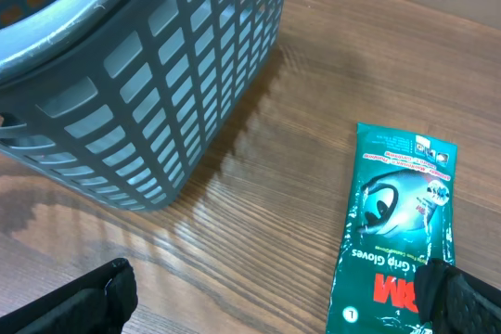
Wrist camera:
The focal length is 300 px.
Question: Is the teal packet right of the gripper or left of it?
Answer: right

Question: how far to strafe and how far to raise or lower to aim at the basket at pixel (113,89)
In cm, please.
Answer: 9.1 to the left / 3.9 up

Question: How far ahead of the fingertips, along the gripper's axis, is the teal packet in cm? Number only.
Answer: 21.3

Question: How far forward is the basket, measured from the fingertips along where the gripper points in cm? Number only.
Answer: 9.6

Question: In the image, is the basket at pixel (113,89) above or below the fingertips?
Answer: above

